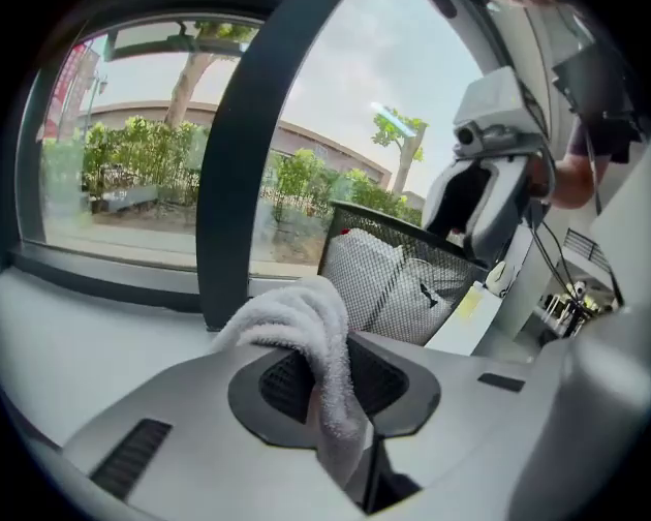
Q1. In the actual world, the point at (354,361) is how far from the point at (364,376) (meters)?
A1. approx 0.012 m

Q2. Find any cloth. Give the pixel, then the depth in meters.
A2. (308,336), 0.083 m

